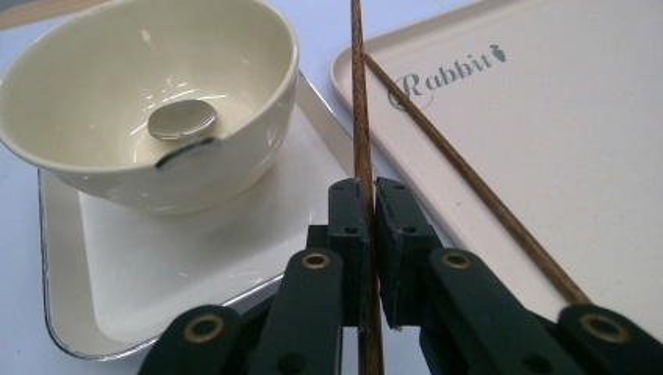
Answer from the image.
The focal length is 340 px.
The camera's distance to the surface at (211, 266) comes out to 157 millimetres.
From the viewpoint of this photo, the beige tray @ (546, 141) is 194 millimetres away.
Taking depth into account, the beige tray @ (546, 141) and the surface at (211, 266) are 194 millimetres apart.
